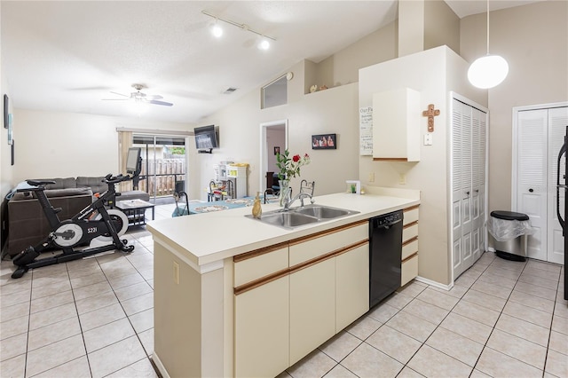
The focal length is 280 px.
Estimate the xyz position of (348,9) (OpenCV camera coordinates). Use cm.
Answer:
(89, -248, 382)

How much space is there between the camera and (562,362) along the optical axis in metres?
1.87

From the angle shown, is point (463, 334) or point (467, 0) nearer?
point (463, 334)

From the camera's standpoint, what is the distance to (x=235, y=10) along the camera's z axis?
11.9 ft

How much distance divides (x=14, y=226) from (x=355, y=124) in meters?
5.10

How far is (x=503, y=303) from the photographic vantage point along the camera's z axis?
2658mm

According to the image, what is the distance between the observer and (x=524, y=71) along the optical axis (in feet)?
12.1

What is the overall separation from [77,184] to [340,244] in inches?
287

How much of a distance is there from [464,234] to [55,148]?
28.6 feet

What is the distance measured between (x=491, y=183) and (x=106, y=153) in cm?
866

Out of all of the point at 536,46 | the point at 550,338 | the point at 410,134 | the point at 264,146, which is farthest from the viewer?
the point at 264,146

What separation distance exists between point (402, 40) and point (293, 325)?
3566mm

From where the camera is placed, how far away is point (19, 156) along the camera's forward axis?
254 inches

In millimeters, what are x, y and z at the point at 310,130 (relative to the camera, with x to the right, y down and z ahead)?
(496, -1101, 5242)

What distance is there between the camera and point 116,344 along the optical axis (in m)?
2.10

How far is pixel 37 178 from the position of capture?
661 cm

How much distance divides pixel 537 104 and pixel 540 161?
758mm

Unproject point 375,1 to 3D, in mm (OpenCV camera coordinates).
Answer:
(1220, -2492, 3676)

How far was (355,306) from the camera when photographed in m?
2.24

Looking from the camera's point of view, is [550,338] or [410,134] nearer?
[550,338]

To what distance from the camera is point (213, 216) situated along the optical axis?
219 cm

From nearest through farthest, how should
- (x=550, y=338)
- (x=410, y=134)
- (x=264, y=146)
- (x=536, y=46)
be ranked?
(x=550, y=338) → (x=410, y=134) → (x=536, y=46) → (x=264, y=146)

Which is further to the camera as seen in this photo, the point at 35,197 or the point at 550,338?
the point at 35,197
